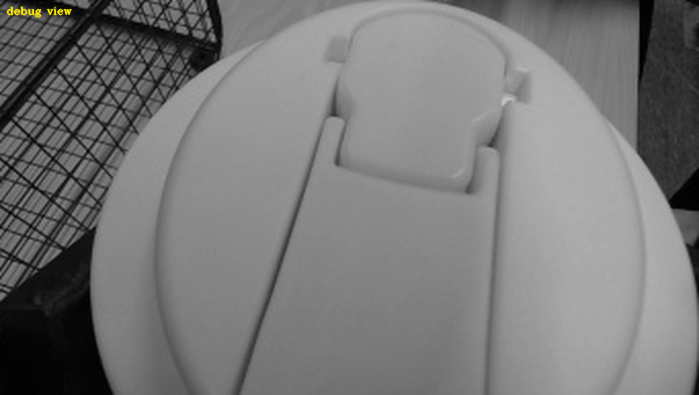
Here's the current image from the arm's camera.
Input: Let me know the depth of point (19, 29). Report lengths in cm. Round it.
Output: 30
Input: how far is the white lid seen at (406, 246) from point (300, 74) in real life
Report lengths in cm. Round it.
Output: 4
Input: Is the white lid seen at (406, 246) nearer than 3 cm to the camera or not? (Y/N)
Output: N.
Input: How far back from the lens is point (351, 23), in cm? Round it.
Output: 8
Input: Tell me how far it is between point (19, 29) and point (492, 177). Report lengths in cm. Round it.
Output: 36
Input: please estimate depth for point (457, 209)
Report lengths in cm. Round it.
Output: 6
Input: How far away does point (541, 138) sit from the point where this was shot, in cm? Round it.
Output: 7
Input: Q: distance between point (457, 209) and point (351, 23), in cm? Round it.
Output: 4
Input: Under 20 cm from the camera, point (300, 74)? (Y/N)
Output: Y.
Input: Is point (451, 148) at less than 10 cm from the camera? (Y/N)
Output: Y.
